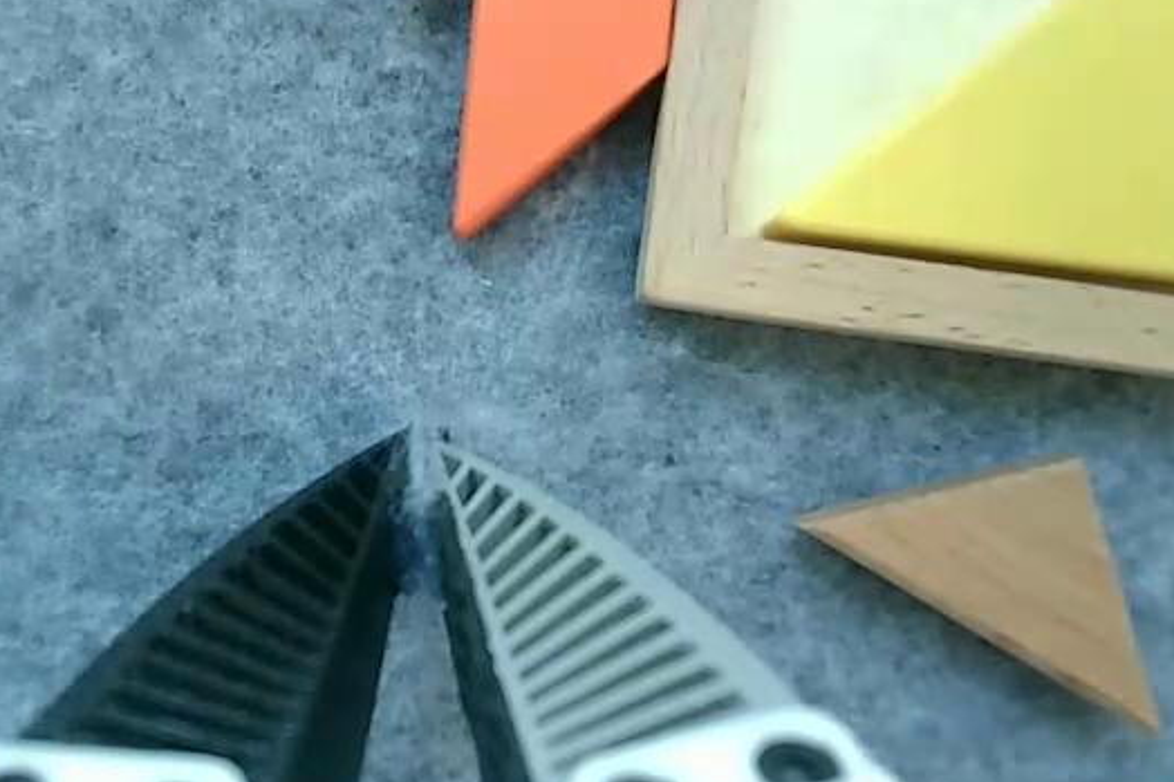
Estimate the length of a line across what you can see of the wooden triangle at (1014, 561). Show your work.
Physical size ≈ 2.3 cm
Edge pixels: (972, 633), (1076, 460)
Size in the image = √((1076 - 972)² + (633 - 460)²) = 202 px
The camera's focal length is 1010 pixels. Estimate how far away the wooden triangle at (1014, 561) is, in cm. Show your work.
Distance from the camera = focal length × physical size / size in the image = 1010 × 2.3 / 202 = 11.5 cm
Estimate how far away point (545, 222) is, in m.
0.13
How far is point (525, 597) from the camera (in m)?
0.09
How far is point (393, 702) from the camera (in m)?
0.13
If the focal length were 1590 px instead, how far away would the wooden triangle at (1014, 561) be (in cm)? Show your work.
Distance from the camera = focal length × physical size / size in the image = 1590 × 2.3 / 202 = 18.1 cm
